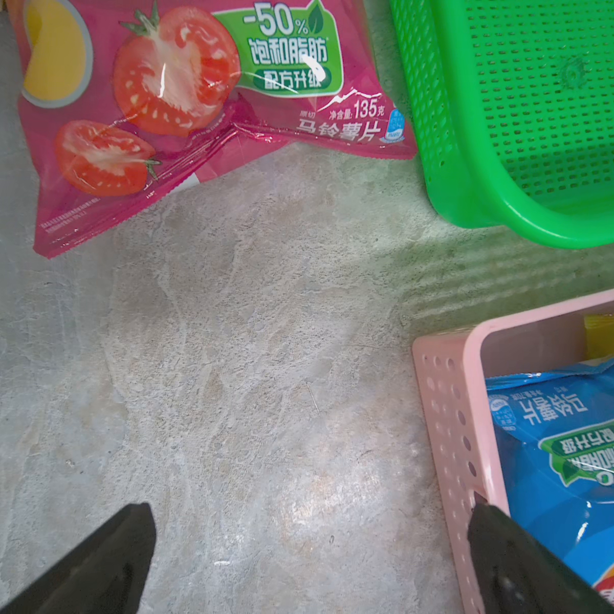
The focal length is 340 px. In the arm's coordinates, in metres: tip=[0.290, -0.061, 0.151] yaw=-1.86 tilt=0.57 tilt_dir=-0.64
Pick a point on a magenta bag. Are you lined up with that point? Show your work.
Magenta bag: at (168, 90)
Where the gripper would land: (269, 413)
Offset right in the image ≈ -0.051 m
Offset up in the image ≈ 0.143 m
Image right, in the arm's axes = (cos(yaw), sin(yaw)) = (cos(-1.86), sin(-1.86)) = (-0.285, -0.958)
Image up, in the arm's axes = (-sin(yaw), cos(yaw)) = (0.958, -0.285)
Move = offset right · image right + offset up · image up = -0.051 · (-0.285, -0.958) + 0.143 · (0.958, -0.285) = (0.152, 0.008) m
Goal = tip + move = (0.290, -0.061) + (0.152, 0.008) = (0.442, -0.053) m
Distance to move = √(0.152² + 0.008²) = 0.152 m
Lined up (within 0.02 m)? 0.152 ≥ 0.02, so no
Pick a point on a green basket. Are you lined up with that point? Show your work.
Green basket: at (611, 120)
Where the gripper would land: (269, 413)
Offset right in the image ≈ 0.295 m
Offset up in the image ≈ 0.225 m
Image right, in the arm's axes = (cos(yaw), sin(yaw)) = (cos(-1.86), sin(-1.86)) = (-0.285, -0.958)
Image up, in the arm's axes = (-sin(yaw), cos(yaw)) = (0.958, -0.285)
Move = offset right · image right + offset up · image up = 0.295 · (-0.285, -0.958) + 0.225 · (0.958, -0.285) = (0.131, -0.347) m
Goal = tip + move = (0.290, -0.061) + (0.131, -0.347) = (0.421, -0.408) m
Distance to move = √(0.131² + (-0.347)²) = 0.371 m
Lined up (within 0.02 m)? 0.371 ≥ 0.02, so no
